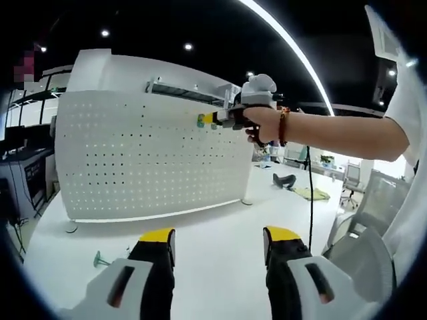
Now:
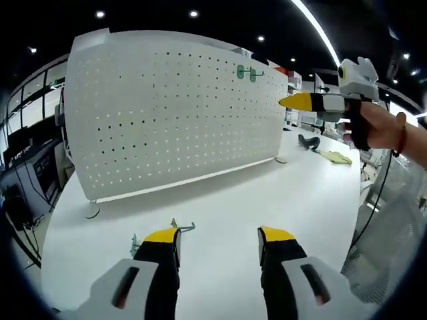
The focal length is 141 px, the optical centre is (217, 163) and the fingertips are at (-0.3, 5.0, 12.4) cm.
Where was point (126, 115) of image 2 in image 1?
[108, 148]
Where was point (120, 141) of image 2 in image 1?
[103, 168]
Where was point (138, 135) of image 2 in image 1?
[116, 166]
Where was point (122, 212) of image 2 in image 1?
[96, 233]
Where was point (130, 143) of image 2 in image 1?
[110, 172]
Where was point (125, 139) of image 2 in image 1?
[107, 168]
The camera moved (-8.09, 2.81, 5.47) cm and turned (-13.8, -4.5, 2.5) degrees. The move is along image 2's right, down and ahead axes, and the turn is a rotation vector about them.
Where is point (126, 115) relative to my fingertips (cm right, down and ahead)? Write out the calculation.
Same point in image 1: (108, 148)
Lens distortion: too large to triangulate
Estimated depth ≈ 23.7 cm
Right of the camera ≈ -18.8 cm
Down from the camera ≈ -9.9 cm
Offset = (right, down, depth) - fingertips = (-18.8, -9.9, 23.7) - (-0.3, 5.0, 12.4) = (-18.5, -14.9, 11.3) cm
Between the fingers? no
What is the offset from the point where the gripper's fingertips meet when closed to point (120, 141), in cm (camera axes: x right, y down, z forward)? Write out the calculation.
Same point in image 1: (103, 168)
Lens distortion: too large to triangulate
Estimated depth ≈ 24.9 cm
Right of the camera ≈ -20.7 cm
Down from the camera ≈ -4.8 cm
Offset = (right, down, depth) - fingertips = (-20.7, -4.8, 24.9) - (-0.3, 5.0, 12.4) = (-20.4, -9.8, 12.5) cm
Between the fingers? no
